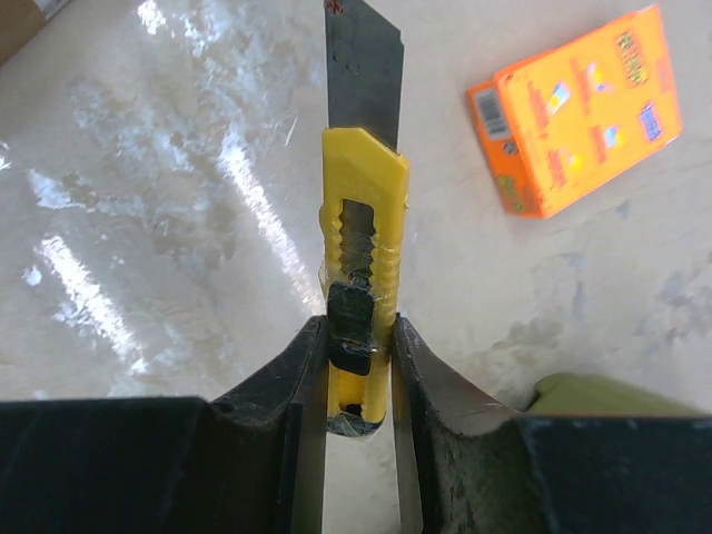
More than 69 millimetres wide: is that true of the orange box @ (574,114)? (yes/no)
Yes.
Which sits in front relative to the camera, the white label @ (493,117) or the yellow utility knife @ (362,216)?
The yellow utility knife.
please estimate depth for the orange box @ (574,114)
About 30.6 centimetres.
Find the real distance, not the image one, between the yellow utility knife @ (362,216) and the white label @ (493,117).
About 23.0 centimetres.
